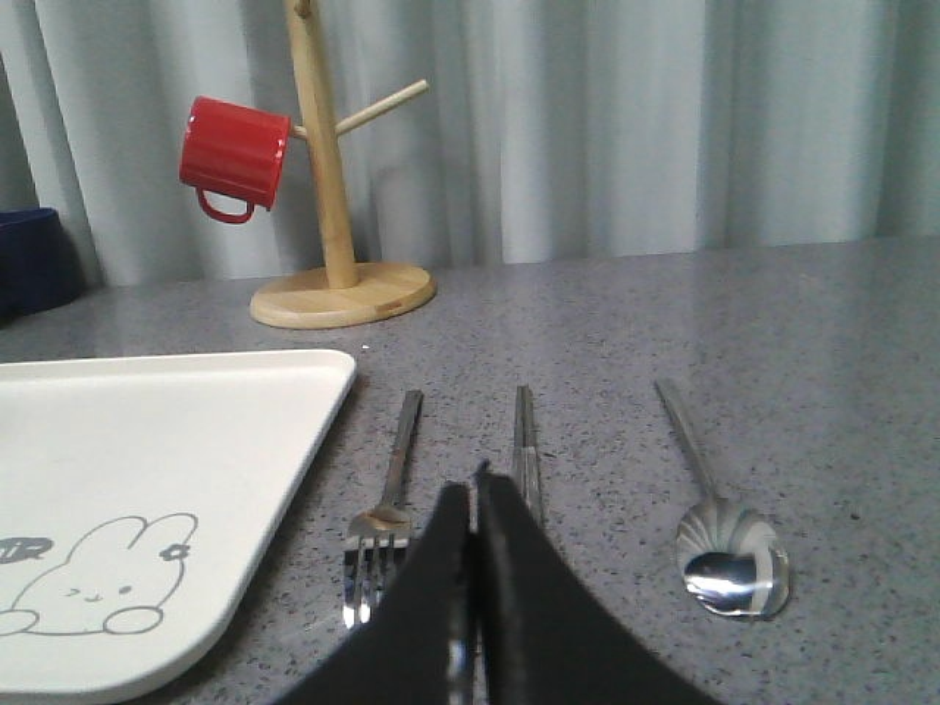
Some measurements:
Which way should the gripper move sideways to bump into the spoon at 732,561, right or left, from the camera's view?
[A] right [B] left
[A]
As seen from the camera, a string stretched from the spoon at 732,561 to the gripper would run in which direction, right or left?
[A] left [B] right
[A]
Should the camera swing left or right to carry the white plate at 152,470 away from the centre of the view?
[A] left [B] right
[B]
